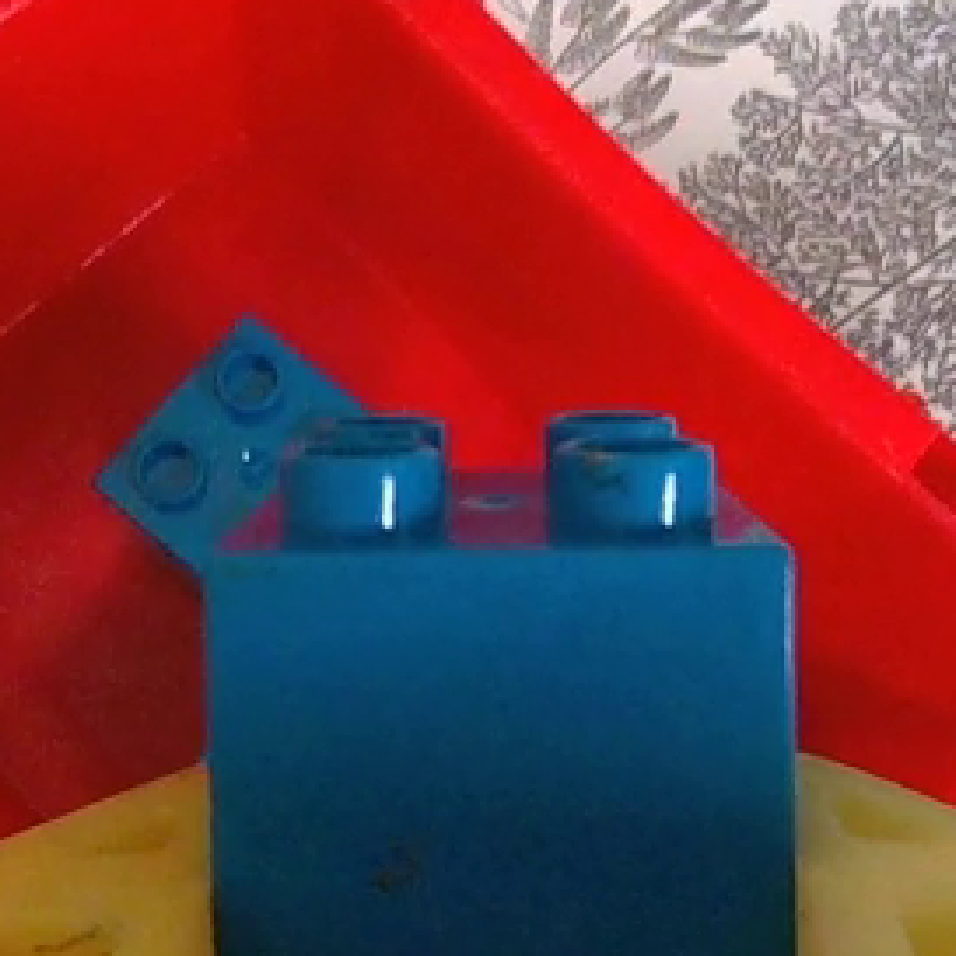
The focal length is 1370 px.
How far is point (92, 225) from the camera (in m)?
0.22
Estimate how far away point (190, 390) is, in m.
0.18
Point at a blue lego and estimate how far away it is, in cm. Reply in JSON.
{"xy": [499, 691], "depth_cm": 7.3}
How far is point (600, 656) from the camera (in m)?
0.07
